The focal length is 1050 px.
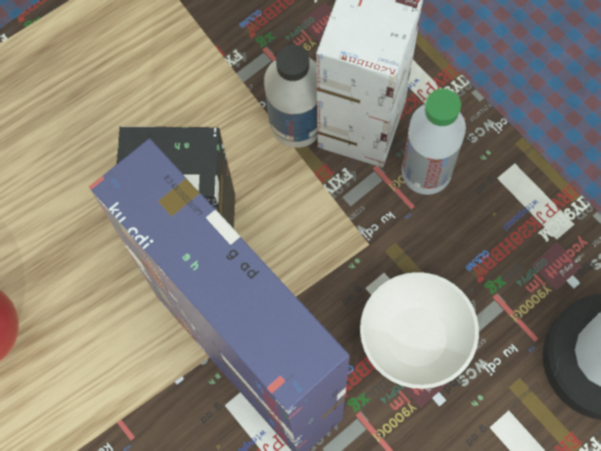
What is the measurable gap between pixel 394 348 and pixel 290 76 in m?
0.273

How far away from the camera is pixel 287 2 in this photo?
1.115 m

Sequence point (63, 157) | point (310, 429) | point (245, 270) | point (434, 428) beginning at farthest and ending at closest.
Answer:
point (63, 157)
point (434, 428)
point (310, 429)
point (245, 270)

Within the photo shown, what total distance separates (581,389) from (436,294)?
0.516 ft

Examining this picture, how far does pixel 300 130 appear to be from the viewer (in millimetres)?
1021

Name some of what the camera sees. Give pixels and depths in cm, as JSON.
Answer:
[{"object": "bowl", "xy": [419, 330], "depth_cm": 99.8}, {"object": "bottle", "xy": [292, 97], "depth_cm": 96.3}]

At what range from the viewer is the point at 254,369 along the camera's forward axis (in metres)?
0.680

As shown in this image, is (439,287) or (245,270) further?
(439,287)

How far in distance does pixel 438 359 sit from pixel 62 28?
0.521 meters

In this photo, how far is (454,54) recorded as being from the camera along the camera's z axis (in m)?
1.771

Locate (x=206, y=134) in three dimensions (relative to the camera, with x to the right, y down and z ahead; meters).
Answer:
(-0.080, -0.076, 0.886)

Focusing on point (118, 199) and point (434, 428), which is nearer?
point (118, 199)

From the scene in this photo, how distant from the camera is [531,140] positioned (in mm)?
1720

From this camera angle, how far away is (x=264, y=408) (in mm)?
851

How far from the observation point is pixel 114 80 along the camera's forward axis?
1.091 meters

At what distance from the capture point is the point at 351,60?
2.839 feet

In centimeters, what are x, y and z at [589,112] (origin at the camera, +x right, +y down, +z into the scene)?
(47.6, -18.7, 173.3)

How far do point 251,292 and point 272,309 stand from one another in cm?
1.8
